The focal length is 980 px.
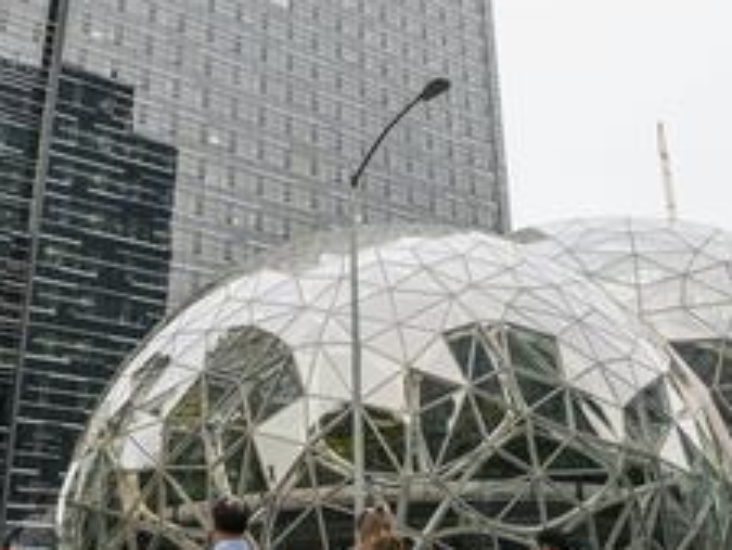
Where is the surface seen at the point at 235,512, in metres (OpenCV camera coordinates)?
(-0.70, 1.30, 5.35)

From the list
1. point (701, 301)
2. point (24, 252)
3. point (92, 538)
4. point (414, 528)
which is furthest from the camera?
point (24, 252)

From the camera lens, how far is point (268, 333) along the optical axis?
2368 cm

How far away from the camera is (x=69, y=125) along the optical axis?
75469mm

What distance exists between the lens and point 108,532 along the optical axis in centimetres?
2352

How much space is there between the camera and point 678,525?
2207 cm

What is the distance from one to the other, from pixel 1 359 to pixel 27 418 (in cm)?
519

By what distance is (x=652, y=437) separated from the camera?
73.8ft

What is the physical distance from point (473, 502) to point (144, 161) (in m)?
62.3

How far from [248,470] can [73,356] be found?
52.1 m

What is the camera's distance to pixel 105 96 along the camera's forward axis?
7824 cm

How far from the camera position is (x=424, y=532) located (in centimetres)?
2000

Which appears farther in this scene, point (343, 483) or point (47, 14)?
point (47, 14)

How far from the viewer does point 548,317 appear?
2413 cm

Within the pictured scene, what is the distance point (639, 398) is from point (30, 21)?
69.1 metres

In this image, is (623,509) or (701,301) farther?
(701,301)

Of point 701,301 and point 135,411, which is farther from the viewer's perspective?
point 701,301

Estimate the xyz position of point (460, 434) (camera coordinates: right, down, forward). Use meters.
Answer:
(2.08, 3.48, 20.99)

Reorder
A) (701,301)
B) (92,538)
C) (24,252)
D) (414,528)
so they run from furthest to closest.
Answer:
(24,252), (701,301), (92,538), (414,528)

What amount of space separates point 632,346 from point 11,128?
61.4 meters

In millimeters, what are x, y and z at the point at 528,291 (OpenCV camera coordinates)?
(4230, 434, 24912)

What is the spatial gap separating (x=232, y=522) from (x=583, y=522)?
1714 cm

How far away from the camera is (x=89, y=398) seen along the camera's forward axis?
2730 inches
